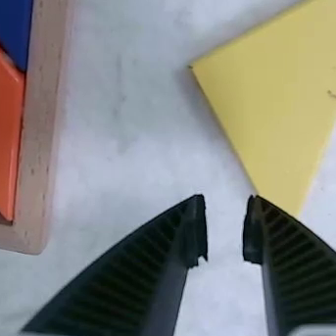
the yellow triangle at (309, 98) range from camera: 13 centimetres.
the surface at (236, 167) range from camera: 15 centimetres.
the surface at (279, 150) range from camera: 14 centimetres.
